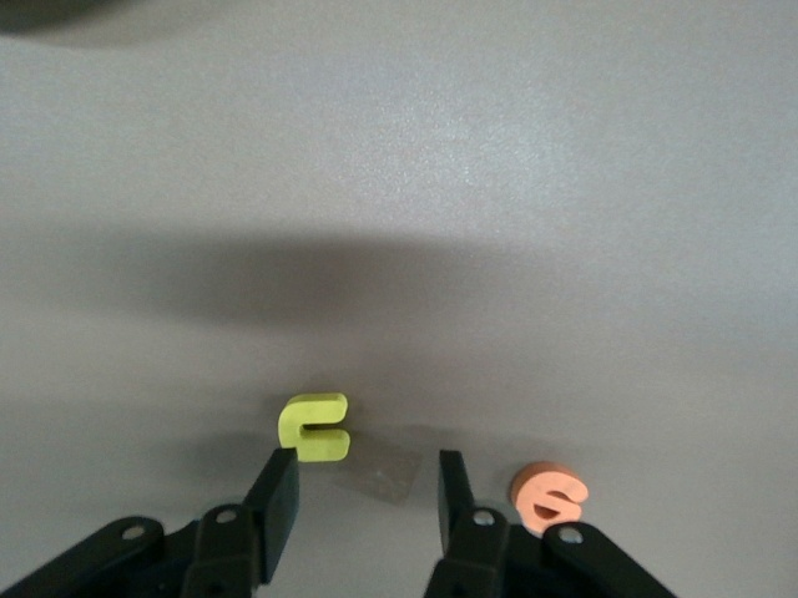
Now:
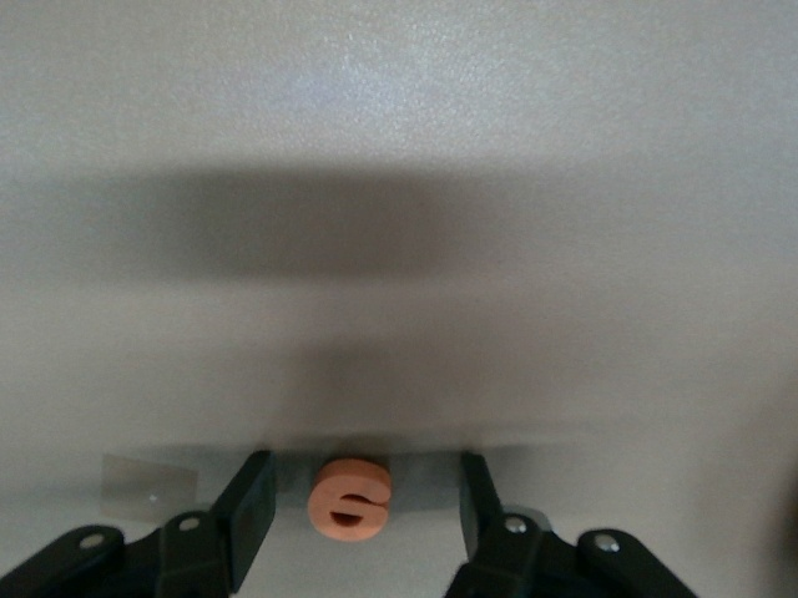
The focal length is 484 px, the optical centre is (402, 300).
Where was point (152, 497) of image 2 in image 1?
[379, 473]
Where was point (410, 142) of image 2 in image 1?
[658, 219]
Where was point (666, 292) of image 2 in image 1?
out of view
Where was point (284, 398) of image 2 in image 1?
[514, 402]
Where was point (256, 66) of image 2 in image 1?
[561, 148]
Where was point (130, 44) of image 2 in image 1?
[475, 117]
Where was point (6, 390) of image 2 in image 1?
[291, 363]
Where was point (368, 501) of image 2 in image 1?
[566, 499]
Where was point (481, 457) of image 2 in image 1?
on the gripper
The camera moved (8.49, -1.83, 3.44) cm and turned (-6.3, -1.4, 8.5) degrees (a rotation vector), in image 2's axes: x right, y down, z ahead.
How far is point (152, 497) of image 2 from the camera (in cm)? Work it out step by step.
In image 1: (379, 473)
Lens distortion: small
Corrected for the turn = (379, 473) rotated by (6.3, 1.4, -8.5) degrees = (412, 416)
Parallax in x = 412 - 152 = 260 px
Pixels from centre = 412 - 402 = 10 px
Depth = (focal length × move right - pixels from centre × move ahead) / parallax = (484 × 8.49 - 10 × 3.44) / 260 = (4109.16 - 34.4) / 260 = 4074.76 / 260 = 15.7 cm
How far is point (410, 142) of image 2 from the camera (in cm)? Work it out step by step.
In image 1: (658, 219)
Lens distortion: small
Corrected for the turn = (658, 219) rotated by (6.3, 1.4, -8.5) degrees = (662, 122)
Parallax in x = 662 - 410 = 252 px
Pixels from centre = 662 - 402 = 260 px
Depth = (focal length × move right - pixels from centre × move ahead) / parallax = (484 × 8.49 - 260 × 3.44) / 252 = (4109.16 - 894.4) / 252 = 3214.76 / 252 = 12.8 cm
